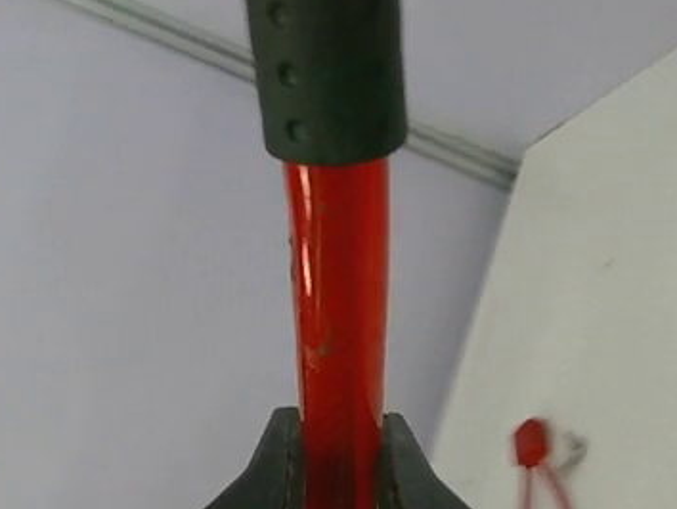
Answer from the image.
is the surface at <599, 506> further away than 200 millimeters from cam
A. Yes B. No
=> A
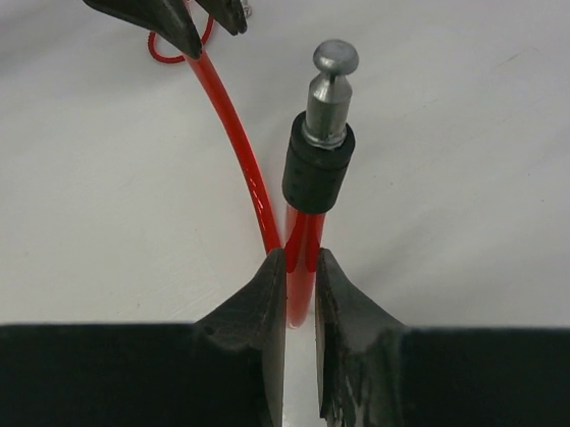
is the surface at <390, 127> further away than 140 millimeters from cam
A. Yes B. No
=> A
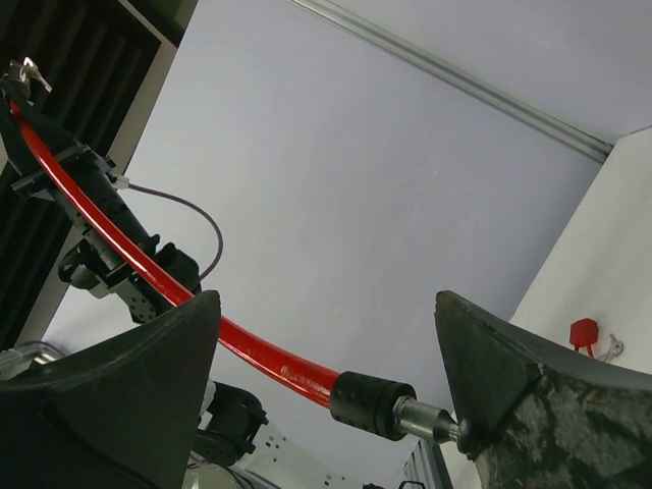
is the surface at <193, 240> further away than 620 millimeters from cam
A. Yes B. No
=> A
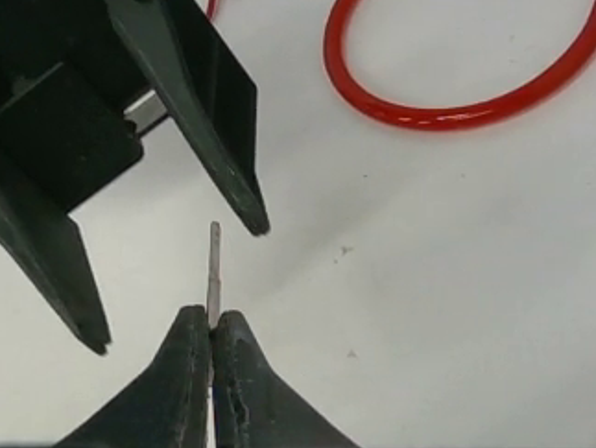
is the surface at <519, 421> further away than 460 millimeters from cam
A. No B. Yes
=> A
